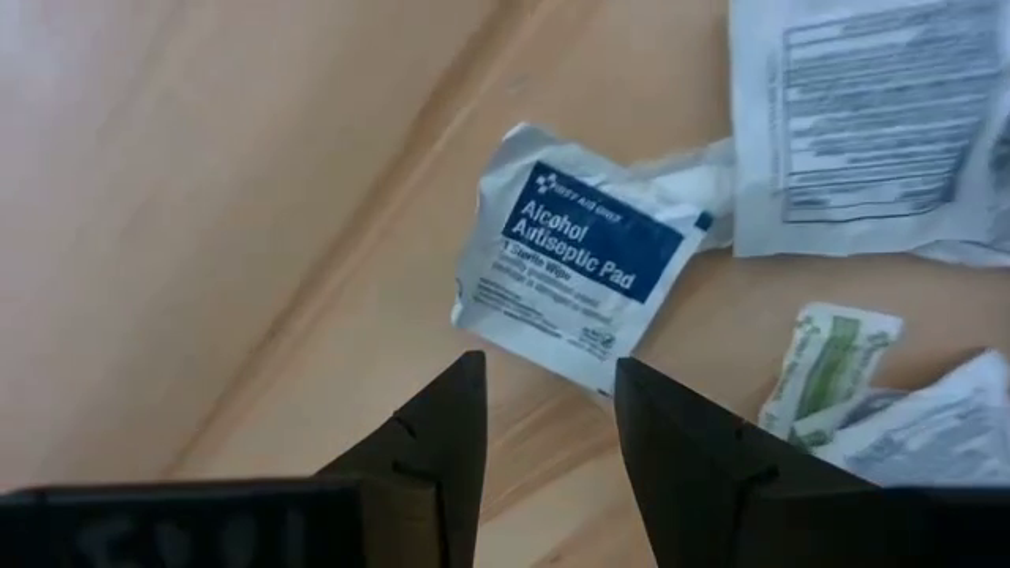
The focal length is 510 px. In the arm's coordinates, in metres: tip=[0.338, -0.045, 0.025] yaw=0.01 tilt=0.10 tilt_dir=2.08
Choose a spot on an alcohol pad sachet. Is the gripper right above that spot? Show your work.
Alcohol pad sachet: pixel (576, 261)
Spot straight below the gripper: (554, 354)
Offset right in the picture ≈ 0.004 m
Offset up in the picture ≈ 0.023 m
Picture right, in the arm's axes = (cos(yaw), sin(yaw)) = (cos(0.01), sin(0.01)) = (1.000, 0.010)
Picture up, in the arm's axes = (-sin(yaw), cos(yaw)) = (-0.010, 1.000)
Move = offset right × picture right + offset up × picture up = 0.004 × (1.000, 0.010) + 0.023 × (-0.010, 1.000) = (0.004, 0.023) m
Target = tip + move = (0.338, -0.045) + (0.004, 0.023) = (0.342, -0.022) m
Length of the move = √(0.004² + 0.023²) = 0.023 m
Lined up (within 0.02 m)? 0.023 ≥ 0.02, so no
